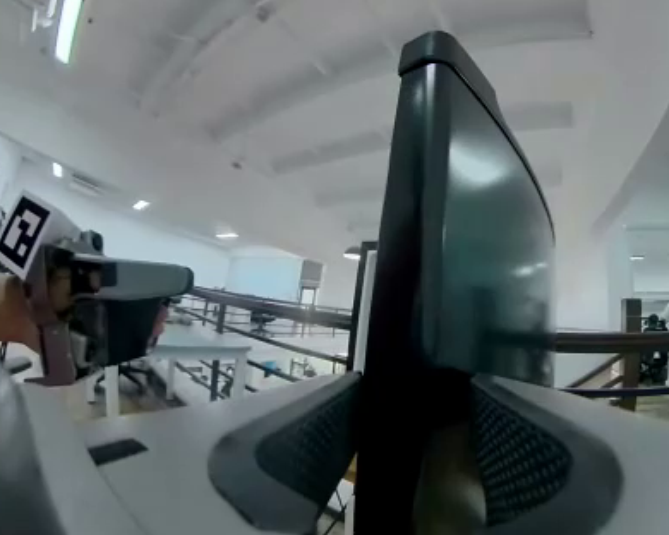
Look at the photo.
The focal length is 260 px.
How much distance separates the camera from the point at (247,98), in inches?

131.6 in.

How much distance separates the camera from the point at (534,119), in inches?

95.6 in.

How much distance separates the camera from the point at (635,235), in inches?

75.7 in.

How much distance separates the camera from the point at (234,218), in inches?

206.8 in.

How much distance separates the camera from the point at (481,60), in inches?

71.3 in.

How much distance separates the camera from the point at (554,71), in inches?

65.7 in.

